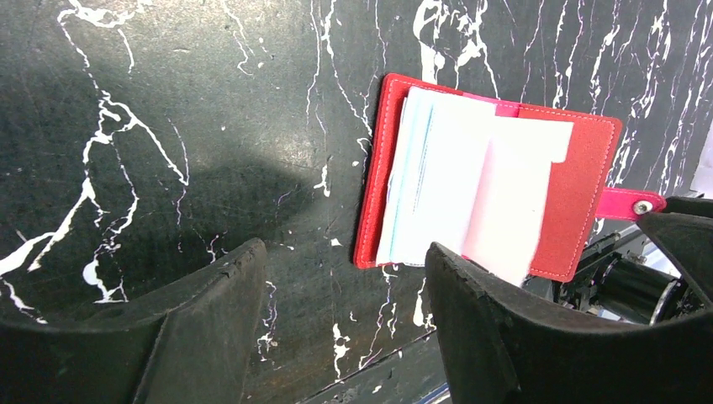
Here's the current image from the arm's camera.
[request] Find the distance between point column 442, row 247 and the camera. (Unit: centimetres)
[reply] About 13.5 cm.
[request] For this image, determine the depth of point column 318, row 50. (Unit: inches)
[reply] About 6.2 in.
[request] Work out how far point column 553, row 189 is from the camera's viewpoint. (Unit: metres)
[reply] About 0.218 m.
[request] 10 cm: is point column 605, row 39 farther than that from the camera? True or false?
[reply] True.
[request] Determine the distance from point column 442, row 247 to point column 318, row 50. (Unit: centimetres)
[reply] About 9.8 cm.
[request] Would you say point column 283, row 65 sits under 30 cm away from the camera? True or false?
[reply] True.
